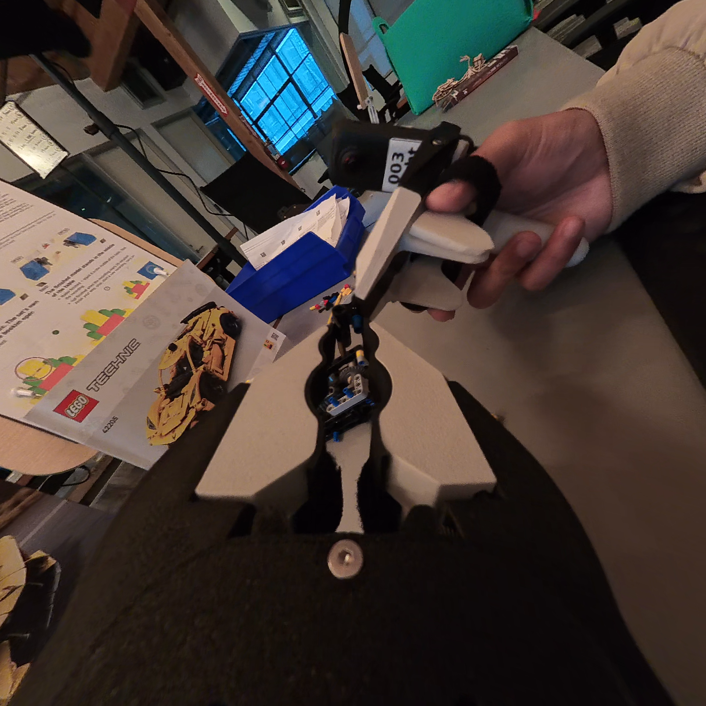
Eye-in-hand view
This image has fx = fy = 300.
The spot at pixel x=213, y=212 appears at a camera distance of 4589 millimetres.
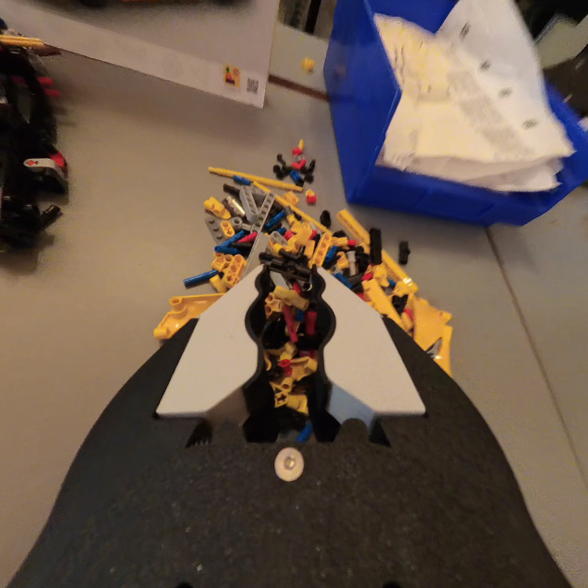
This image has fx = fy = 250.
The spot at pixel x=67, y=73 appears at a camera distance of 228 millimetres.
